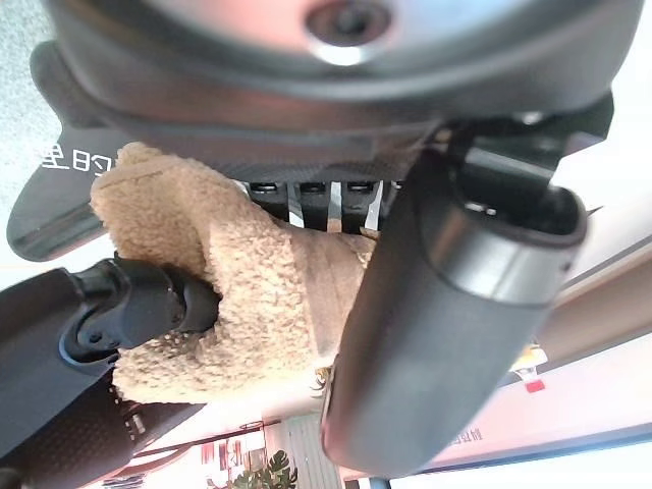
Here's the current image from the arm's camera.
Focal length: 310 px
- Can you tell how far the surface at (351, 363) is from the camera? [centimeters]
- About 7.6 cm from the camera.
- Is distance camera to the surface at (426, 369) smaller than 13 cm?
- Yes.
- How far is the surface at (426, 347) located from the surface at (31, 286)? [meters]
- They're about 0.123 m apart.
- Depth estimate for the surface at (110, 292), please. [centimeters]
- Estimated at 10.4 cm.
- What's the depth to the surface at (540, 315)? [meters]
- 0.056 m or so.
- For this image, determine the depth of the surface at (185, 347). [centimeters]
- About 11.6 cm.
